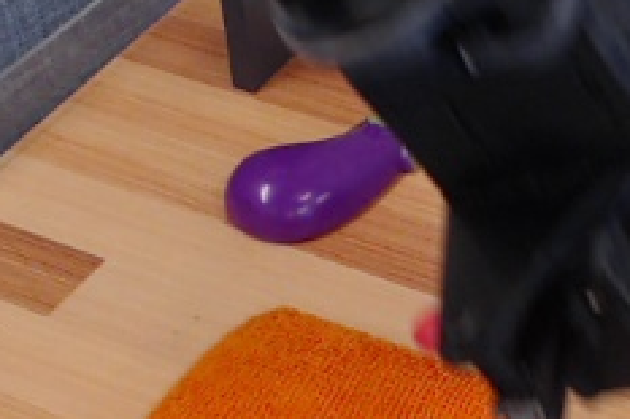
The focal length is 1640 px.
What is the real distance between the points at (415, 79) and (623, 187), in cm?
7.0
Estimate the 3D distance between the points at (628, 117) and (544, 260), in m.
0.028
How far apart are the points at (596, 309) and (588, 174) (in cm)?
2.8
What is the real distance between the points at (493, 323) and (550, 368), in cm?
1.9
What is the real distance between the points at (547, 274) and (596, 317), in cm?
1.4
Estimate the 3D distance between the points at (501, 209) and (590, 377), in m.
0.056
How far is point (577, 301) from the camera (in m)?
0.300
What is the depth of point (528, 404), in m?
0.288
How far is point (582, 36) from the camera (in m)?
0.260
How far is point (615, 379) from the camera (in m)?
0.338
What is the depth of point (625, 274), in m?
0.303
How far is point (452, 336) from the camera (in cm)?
27.9
